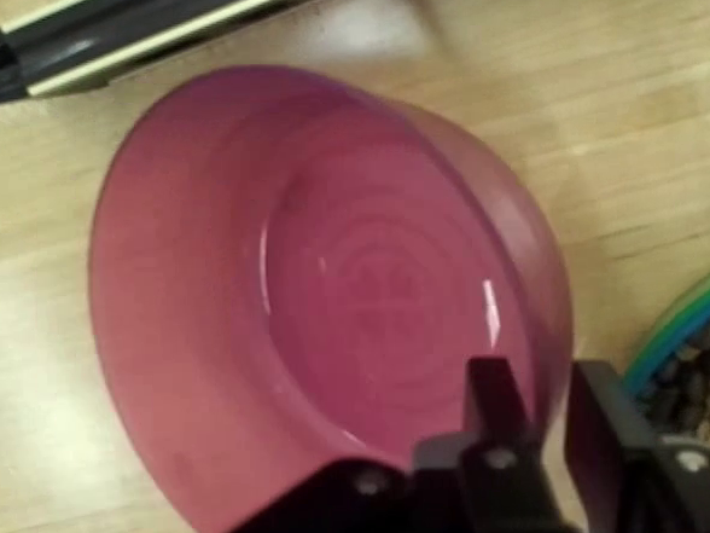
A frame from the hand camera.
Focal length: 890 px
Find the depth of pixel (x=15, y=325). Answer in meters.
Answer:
0.271
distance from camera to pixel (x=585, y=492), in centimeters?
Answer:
16.1
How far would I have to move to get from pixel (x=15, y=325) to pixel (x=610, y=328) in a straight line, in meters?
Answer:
0.175
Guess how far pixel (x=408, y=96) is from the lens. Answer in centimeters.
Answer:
23.0
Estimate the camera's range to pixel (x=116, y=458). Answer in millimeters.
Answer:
276
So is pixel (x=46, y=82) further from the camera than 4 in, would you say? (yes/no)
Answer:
Yes.
